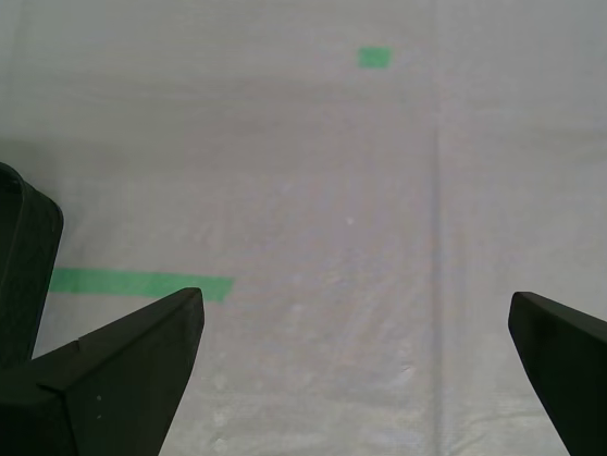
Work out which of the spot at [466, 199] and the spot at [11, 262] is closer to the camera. The spot at [11, 262].
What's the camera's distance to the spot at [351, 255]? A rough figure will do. 33 centimetres.
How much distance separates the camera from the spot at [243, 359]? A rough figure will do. 32 centimetres.
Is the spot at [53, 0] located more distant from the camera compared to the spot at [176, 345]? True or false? True.
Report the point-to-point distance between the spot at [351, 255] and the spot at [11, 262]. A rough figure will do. 23 centimetres.
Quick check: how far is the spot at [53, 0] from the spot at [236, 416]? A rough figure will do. 39 centimetres.
